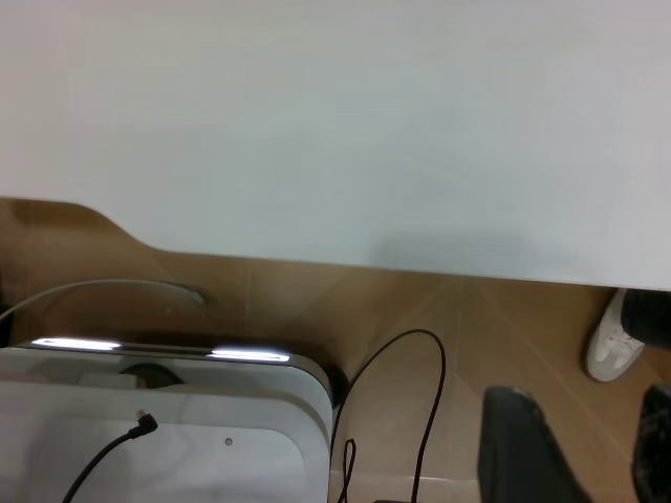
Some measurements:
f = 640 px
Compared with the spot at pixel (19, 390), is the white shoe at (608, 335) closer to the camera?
no
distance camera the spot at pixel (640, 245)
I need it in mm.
396
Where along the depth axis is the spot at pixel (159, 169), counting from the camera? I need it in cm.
39.8
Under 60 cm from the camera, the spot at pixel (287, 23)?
yes
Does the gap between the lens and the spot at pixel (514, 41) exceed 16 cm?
yes
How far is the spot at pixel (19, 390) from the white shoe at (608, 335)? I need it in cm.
99.6
